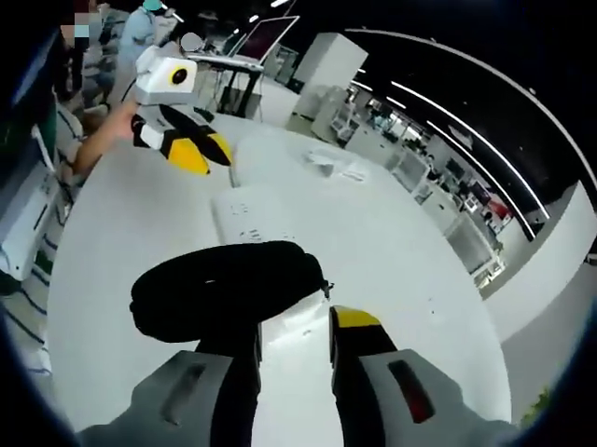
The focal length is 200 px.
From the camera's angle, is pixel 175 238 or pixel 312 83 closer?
pixel 175 238

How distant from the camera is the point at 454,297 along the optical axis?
411 millimetres

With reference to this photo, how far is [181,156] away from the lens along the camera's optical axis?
14.1 cm

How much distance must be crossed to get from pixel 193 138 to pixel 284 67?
5.717 m

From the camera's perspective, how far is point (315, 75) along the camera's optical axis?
349.4 centimetres

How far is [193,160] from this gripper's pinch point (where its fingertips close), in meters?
0.146

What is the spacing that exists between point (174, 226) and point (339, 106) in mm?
3767

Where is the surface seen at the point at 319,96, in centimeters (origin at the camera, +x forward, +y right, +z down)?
(383.6, 52.0, -291.9)

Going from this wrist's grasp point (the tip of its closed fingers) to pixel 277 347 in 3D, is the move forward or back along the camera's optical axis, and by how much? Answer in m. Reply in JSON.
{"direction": "forward", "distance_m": 0.048}

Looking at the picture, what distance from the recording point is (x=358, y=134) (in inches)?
105.02

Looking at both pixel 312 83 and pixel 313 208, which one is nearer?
pixel 313 208

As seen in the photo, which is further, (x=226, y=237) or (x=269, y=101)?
(x=269, y=101)

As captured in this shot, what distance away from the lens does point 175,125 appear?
162 millimetres

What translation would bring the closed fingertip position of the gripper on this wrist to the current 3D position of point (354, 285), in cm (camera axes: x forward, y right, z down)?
(15.3, 7.5, 3.8)

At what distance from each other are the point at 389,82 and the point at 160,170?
5.491 m

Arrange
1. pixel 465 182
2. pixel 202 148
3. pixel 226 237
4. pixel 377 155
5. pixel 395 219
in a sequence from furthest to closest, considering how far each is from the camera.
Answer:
pixel 465 182 > pixel 377 155 > pixel 395 219 > pixel 226 237 > pixel 202 148

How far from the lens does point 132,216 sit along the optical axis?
184 mm

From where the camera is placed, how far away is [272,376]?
151 millimetres

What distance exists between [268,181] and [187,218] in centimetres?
18.5

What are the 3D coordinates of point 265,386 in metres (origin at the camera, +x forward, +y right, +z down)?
(0.140, -0.030, 0.156)

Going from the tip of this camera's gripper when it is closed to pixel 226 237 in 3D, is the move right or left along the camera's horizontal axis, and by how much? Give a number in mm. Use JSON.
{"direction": "left", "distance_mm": 100}

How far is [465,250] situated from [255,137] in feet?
4.854

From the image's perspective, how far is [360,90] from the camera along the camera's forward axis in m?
4.316

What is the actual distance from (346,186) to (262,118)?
1844 mm

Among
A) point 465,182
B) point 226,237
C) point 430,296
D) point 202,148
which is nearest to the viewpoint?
point 202,148

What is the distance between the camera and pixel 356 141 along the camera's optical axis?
2695 mm

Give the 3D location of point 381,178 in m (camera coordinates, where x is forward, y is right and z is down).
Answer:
(0.795, 0.368, -0.198)
